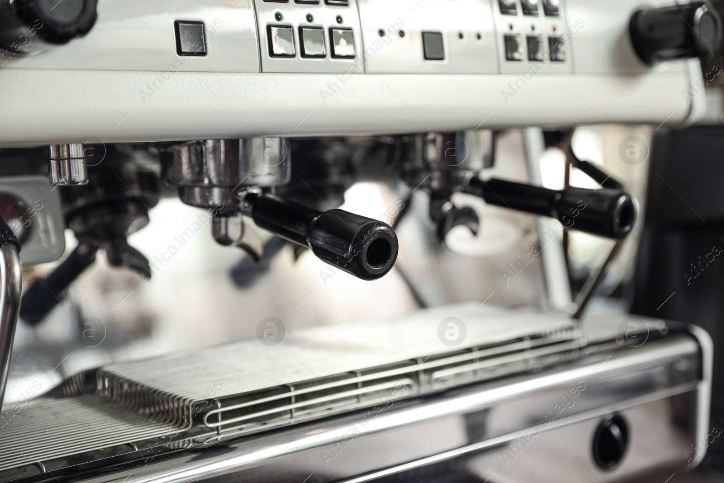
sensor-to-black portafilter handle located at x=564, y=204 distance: 64.0 cm
